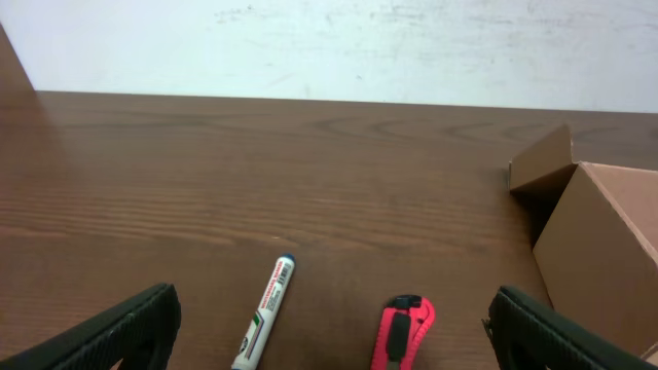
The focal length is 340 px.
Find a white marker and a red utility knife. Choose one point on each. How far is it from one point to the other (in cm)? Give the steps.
White marker: at (270, 299), depth ≈ 24.9 cm
Red utility knife: at (407, 317), depth ≈ 24.3 cm
Offset in the image plane ≈ 10.1 cm
Depth offset = 24.9 - 24.3 = 0.6 cm
Straight-line distance = √(offset in the image plane² + depth offset²) = √(10.1² + 0.6²) = 10.1 cm
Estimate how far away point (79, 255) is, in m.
0.299
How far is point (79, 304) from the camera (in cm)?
25.9
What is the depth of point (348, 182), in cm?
39.9
